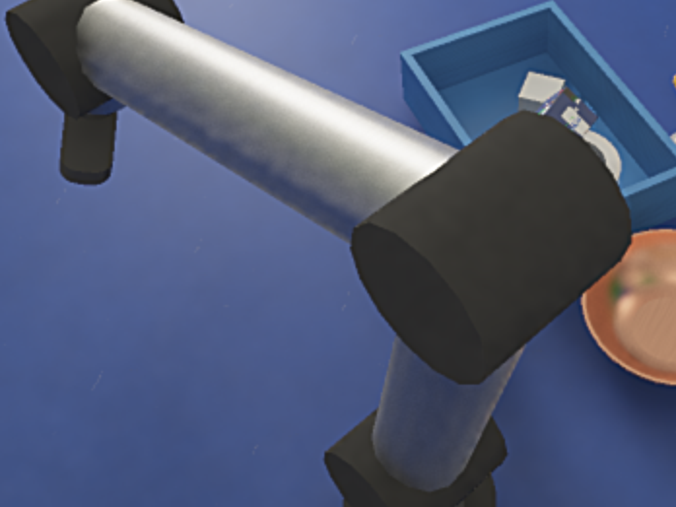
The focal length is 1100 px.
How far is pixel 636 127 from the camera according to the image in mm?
1174

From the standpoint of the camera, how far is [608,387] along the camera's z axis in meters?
1.043

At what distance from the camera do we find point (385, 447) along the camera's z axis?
2.665 feet

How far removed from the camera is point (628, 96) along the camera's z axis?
1171 millimetres

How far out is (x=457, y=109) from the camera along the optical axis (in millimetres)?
1282

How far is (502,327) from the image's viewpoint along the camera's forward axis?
52.5cm

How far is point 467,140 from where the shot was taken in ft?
3.785

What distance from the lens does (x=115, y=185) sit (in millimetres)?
1263

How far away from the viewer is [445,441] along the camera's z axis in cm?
74.4
